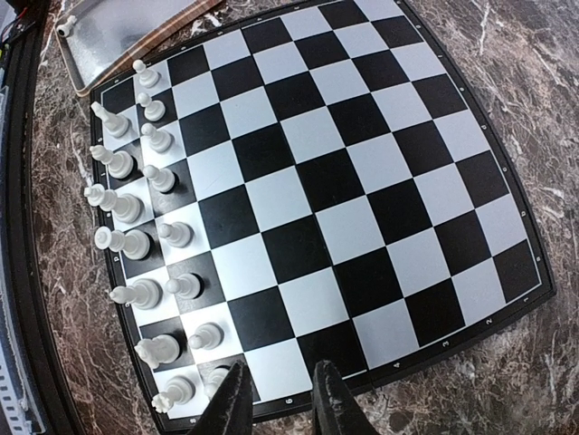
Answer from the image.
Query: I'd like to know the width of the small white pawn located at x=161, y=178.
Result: 1.4 centimeters.
